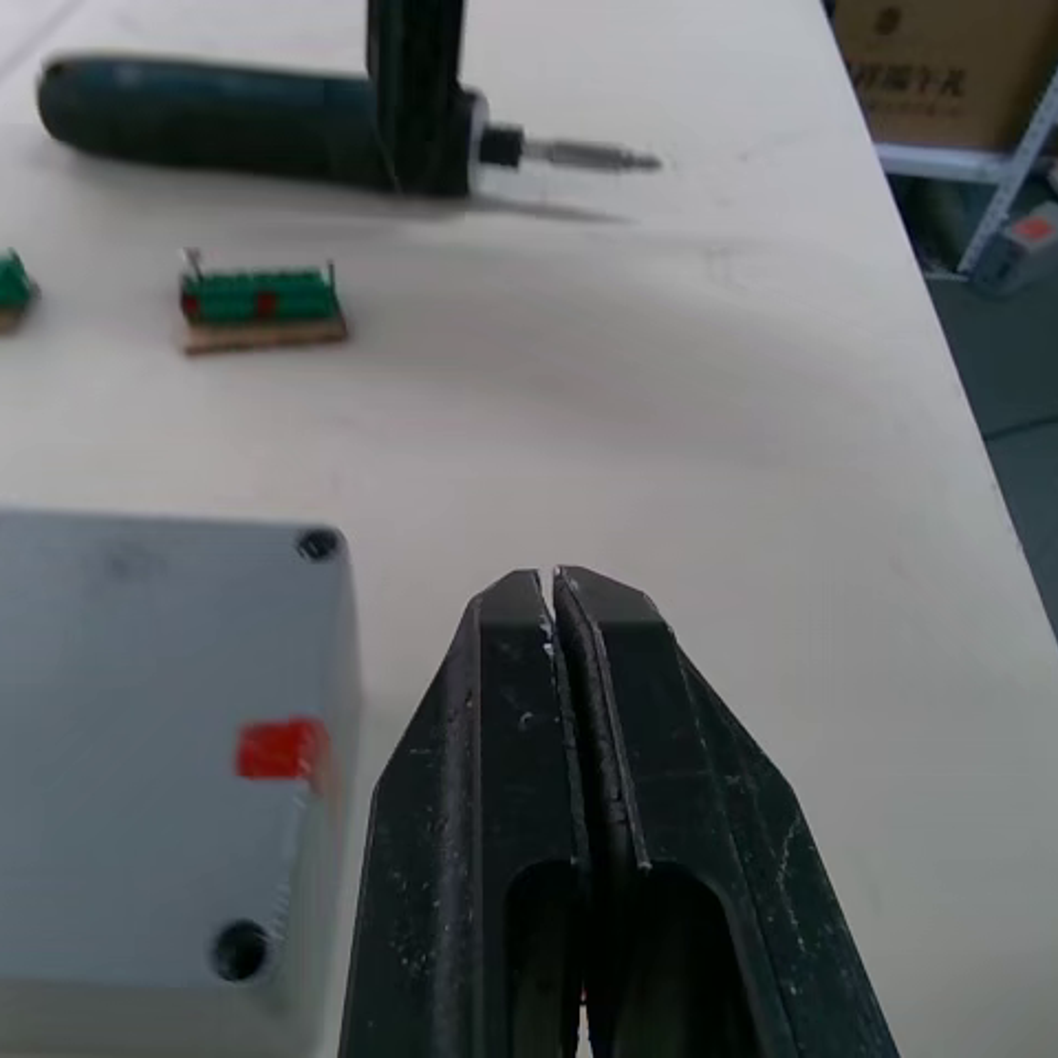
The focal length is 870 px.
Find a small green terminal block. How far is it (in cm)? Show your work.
Position in the image: (236, 309)
Endpoints: (182, 302), (336, 289)
Size in the image = sqrt((336 - 182)**2 + (302 - 289)**2) = 155 px
Real size ~ 4.7 cm
Distance = focal length * real size / size in the image = 870 * 4.7 / 155 = 26.4 cm
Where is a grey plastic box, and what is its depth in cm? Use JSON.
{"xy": [31, 854], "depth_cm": 11.5}
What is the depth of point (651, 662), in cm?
7.3
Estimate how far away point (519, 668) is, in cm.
7.3
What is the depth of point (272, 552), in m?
0.15
